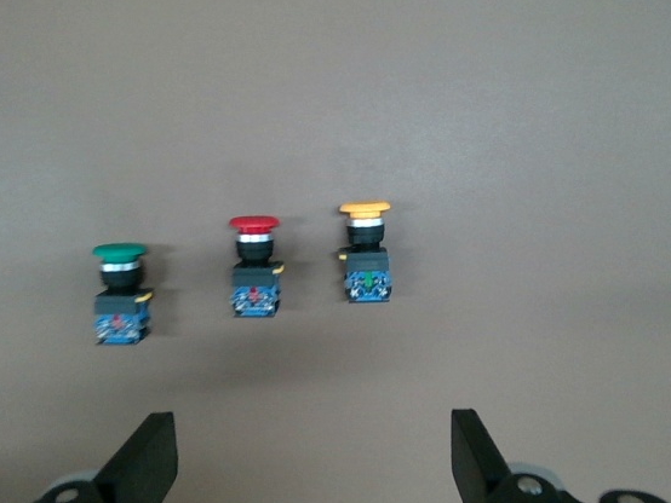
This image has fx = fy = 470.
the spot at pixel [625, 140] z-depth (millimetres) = 376
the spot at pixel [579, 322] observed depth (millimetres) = 394
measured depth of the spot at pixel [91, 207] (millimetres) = 388
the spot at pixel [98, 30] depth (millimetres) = 371
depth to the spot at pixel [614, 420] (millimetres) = 403
